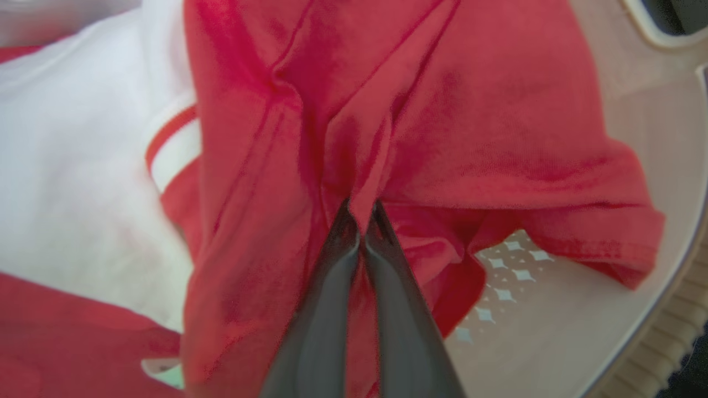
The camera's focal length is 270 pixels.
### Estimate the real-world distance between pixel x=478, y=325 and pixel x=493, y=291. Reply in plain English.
0.7 in

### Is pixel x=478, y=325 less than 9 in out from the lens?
yes

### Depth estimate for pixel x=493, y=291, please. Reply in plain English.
Pixel x=493, y=291 sits about 4.8 in away.

